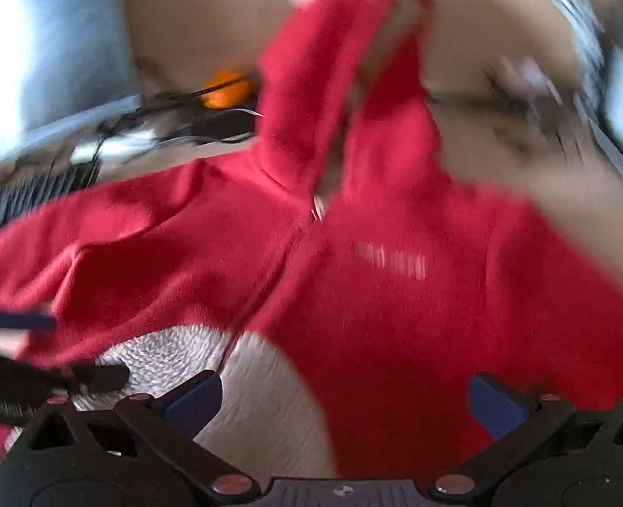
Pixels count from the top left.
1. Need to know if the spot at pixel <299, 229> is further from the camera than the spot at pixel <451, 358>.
Yes.
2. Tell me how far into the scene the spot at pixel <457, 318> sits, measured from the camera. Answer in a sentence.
The camera's distance to the spot at pixel <457, 318> comes out to 20.2 centimeters.
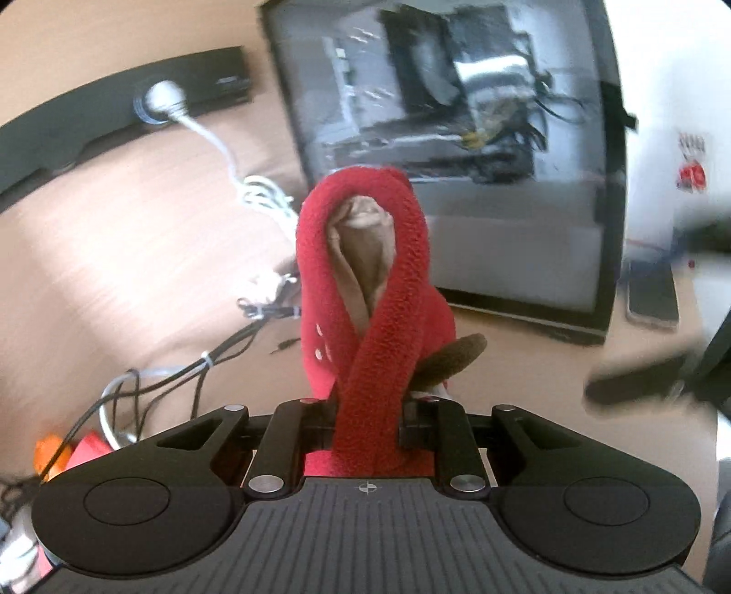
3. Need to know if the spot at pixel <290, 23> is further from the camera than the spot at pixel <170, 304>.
No.
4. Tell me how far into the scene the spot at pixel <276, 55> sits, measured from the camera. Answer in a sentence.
The camera's distance to the spot at pixel <276, 55> comes out to 32.1 centimeters.
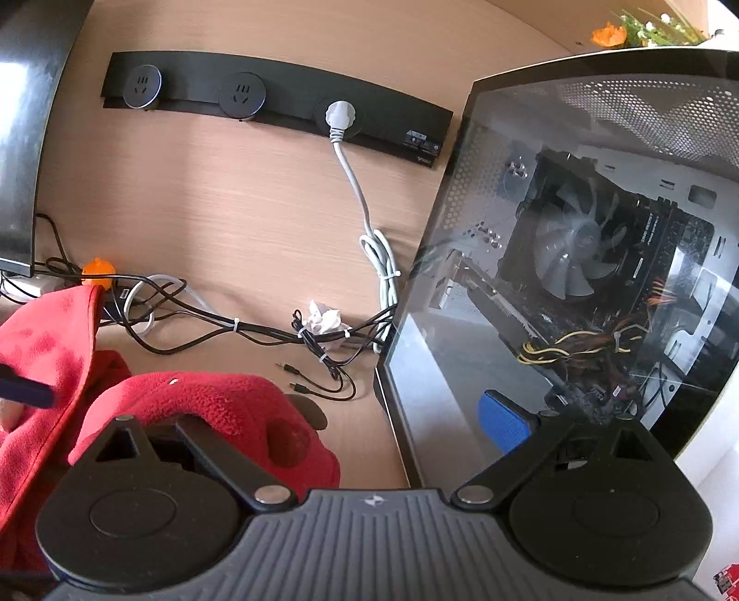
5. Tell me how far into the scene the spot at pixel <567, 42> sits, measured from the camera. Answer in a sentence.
The camera's distance to the spot at pixel <567, 42> comes out to 35.6 centimeters.
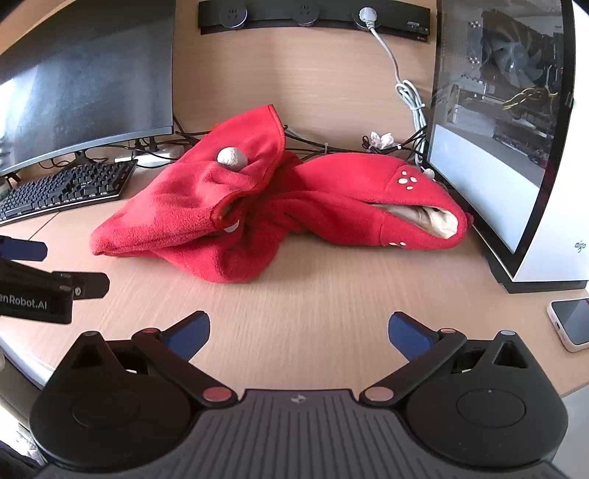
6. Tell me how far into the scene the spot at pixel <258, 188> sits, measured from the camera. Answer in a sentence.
The camera's distance to the spot at pixel <258, 188> comes out to 29.0 centimeters.
